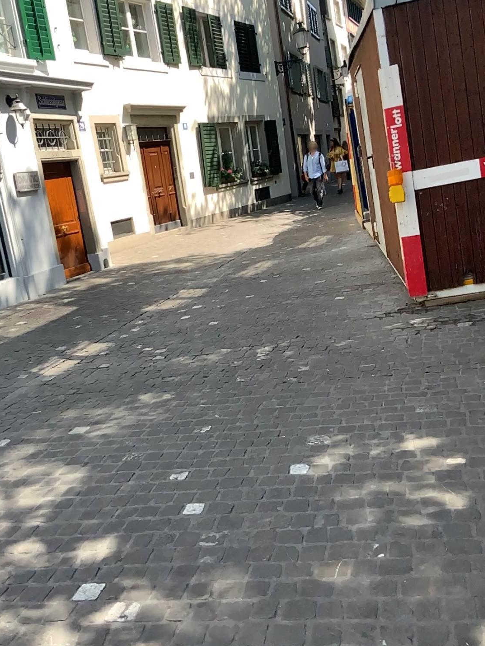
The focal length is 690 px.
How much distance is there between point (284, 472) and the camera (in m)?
3.14

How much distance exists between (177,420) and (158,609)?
1.78 meters

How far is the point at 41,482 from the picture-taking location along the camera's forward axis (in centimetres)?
350

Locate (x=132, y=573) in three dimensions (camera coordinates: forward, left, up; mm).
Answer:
(2545, 405, -918)

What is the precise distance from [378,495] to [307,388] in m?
1.46

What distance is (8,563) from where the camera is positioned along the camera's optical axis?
9.08 feet

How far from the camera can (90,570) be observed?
8.57 feet

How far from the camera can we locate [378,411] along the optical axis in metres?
3.64

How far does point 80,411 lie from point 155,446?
3.30 feet

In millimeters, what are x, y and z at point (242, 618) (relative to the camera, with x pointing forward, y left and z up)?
(2197, 1, -929)

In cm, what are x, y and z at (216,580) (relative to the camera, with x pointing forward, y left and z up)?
(242, 9, -89)

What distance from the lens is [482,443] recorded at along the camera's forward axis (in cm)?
304

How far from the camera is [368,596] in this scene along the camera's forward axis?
7.20 feet

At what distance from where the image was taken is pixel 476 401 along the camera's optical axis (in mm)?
3509

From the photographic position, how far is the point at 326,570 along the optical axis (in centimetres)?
237
